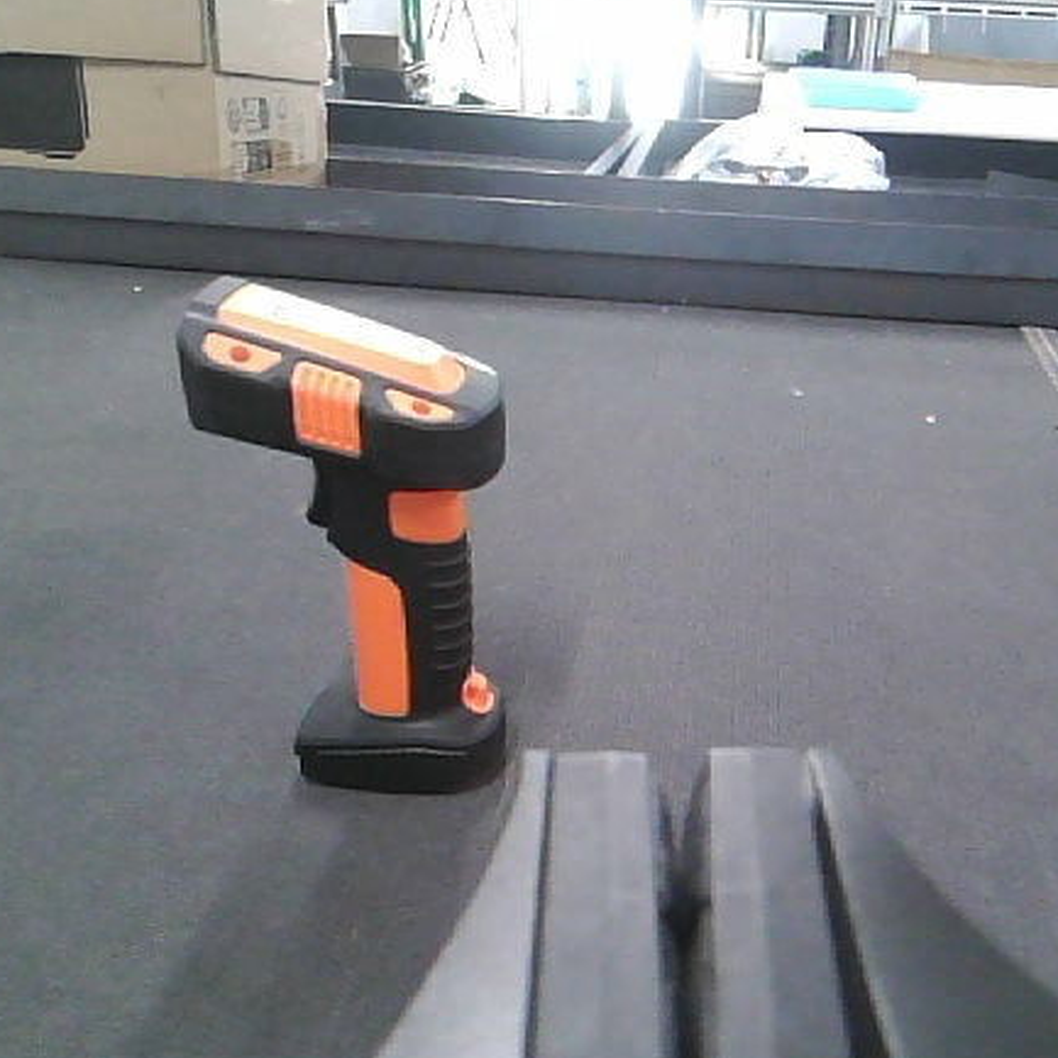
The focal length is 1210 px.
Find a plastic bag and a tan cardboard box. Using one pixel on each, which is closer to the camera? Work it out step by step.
Plastic bag: pixel (756, 150), depth ≈ 167.9 cm
Tan cardboard box: pixel (164, 120), depth ≈ 100.1 cm
Compare the depths: 100.1 < 167.9
Answer: tan cardboard box
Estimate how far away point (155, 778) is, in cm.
46.2
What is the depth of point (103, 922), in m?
0.399
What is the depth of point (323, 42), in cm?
118.8
